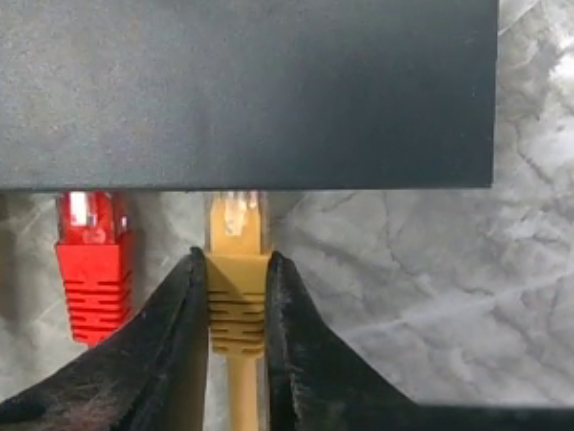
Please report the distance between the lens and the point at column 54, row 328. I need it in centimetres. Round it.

Approx. 17 centimetres.

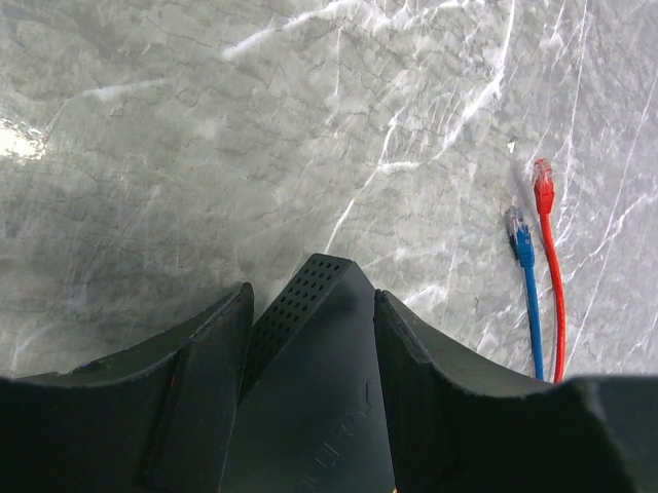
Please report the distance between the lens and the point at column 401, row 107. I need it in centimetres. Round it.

Approx. 19 centimetres.

